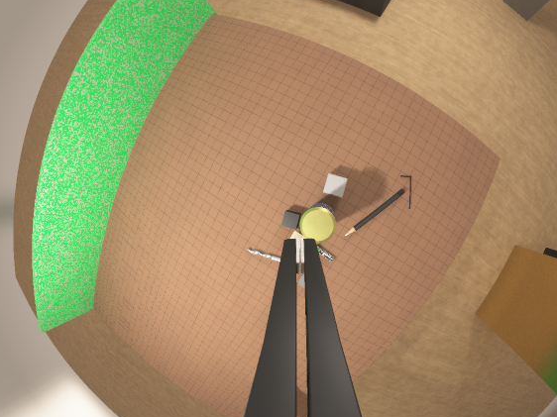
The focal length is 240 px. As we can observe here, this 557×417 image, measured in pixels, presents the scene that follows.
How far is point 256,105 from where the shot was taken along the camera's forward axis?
0.474 m

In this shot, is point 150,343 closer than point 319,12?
Yes

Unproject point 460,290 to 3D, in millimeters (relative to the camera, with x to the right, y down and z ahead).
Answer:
(1132, 530, 1104)

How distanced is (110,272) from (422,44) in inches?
77.39

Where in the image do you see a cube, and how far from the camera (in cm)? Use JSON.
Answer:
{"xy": [335, 185], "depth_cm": 41.7}

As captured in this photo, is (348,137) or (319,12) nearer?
(348,137)

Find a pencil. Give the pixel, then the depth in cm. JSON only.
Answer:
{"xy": [377, 211], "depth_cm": 43.0}

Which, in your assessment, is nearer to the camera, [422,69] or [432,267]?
[432,267]

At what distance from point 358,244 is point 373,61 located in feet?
3.993

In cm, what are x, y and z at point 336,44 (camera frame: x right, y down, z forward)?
(34.4, -99.9, 115.5)

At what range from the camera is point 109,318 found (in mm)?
643

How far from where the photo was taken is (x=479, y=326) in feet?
3.522

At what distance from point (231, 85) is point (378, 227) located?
44.6 cm

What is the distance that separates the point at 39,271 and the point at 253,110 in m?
0.710

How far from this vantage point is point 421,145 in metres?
0.408

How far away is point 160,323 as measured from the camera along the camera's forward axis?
0.581 m

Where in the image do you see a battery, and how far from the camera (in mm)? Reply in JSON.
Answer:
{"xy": [325, 254], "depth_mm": 457}

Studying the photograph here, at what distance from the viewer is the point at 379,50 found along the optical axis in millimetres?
1104

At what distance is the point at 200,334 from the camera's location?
55.1cm

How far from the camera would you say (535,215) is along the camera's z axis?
929 millimetres

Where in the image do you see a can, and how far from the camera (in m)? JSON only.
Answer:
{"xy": [318, 223], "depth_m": 0.332}
